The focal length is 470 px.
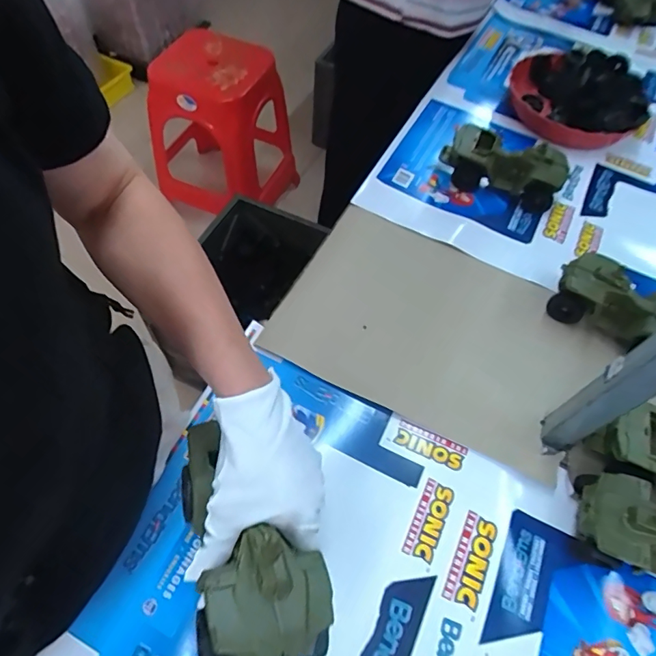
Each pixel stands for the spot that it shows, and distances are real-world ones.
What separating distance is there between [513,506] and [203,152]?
1.584m

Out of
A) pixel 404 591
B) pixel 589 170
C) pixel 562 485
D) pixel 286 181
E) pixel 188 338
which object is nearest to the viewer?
pixel 188 338

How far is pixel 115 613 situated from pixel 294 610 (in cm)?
23.6

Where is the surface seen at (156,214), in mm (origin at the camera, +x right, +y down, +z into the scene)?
(-127, -84, 344)

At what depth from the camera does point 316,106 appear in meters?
1.630

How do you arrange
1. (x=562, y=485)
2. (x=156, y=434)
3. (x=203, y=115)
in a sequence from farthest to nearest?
(x=203, y=115) > (x=562, y=485) > (x=156, y=434)

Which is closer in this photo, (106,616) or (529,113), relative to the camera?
(106,616)

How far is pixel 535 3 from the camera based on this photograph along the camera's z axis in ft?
3.623

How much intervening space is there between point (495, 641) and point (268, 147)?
4.987 feet

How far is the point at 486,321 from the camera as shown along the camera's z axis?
0.655m

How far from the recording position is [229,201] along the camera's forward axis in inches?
49.23

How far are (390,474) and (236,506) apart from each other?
0.777ft

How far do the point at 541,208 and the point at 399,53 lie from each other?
39.0 centimetres

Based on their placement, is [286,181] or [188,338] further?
[286,181]

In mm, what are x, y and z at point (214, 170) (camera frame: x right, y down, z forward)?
(-413, -571, 1687)

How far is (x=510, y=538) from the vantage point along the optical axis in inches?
18.82

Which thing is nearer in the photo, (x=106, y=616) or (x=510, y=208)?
(x=106, y=616)

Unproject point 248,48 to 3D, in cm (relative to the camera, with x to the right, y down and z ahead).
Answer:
(-21.5, -75.6, 125.9)

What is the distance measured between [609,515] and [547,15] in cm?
122.6

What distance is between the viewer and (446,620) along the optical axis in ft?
1.426

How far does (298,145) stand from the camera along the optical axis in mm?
1795

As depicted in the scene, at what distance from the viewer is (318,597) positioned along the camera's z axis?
11.72 inches

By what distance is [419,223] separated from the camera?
70.3 cm
